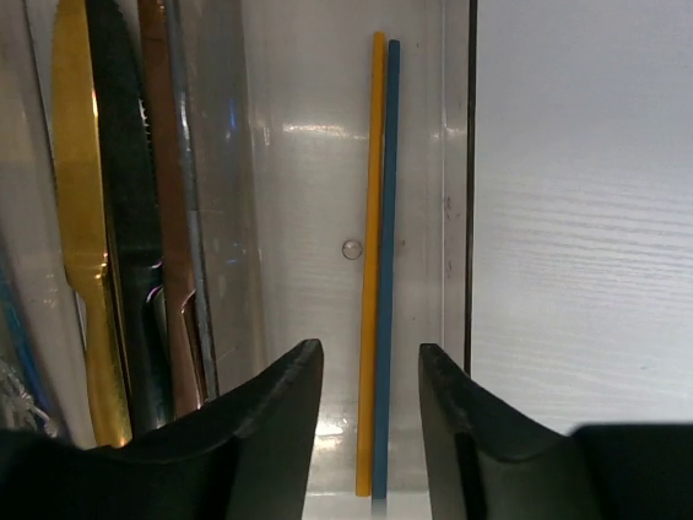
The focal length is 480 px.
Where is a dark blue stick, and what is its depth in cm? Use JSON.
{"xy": [394, 53], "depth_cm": 17.6}
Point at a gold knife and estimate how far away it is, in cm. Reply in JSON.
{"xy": [75, 110], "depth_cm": 17.8}
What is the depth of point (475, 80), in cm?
17.9
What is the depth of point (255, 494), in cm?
7.9
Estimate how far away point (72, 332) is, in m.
0.20
